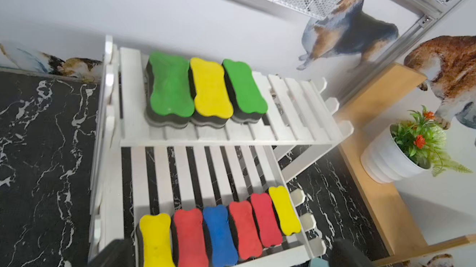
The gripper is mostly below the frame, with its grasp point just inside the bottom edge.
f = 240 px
how far r the fingers from the blue eraser near (226,256) 22.7 centimeters
how far r the fingers from the yellow eraser near (279,193) 30.8 centimeters
how far r the fingers from the top tier near (298,121) 22.6 centimeters
